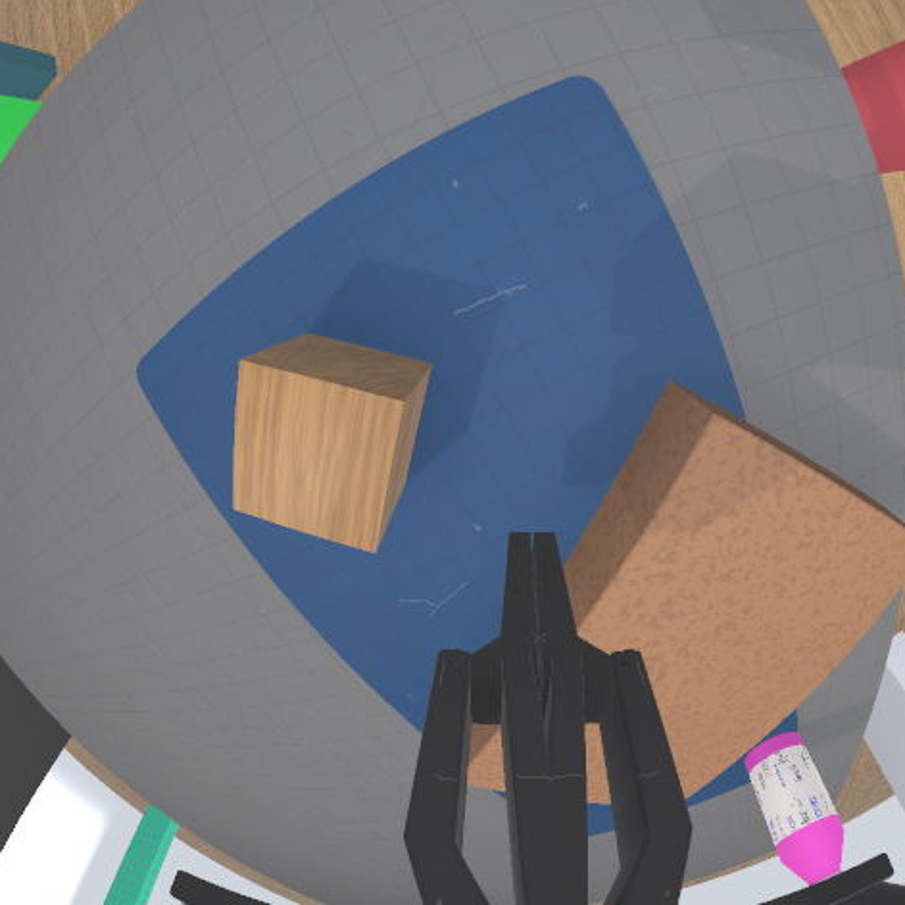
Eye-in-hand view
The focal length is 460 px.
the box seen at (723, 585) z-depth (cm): 16.0
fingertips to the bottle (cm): 31.6
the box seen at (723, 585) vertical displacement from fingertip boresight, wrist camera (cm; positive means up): -1.5
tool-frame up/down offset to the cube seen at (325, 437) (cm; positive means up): +4.9
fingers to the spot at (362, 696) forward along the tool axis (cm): 4.4
